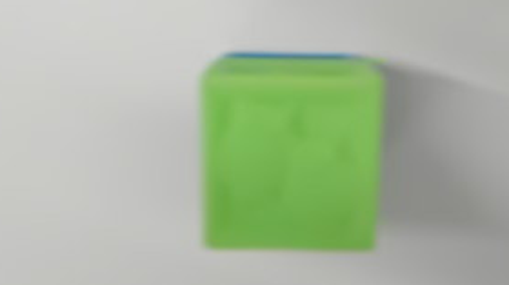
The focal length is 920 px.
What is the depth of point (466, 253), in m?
0.392
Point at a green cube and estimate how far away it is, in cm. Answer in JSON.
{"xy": [289, 120], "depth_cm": 27.4}
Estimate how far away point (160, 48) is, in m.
0.368
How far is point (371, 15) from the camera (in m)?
0.364
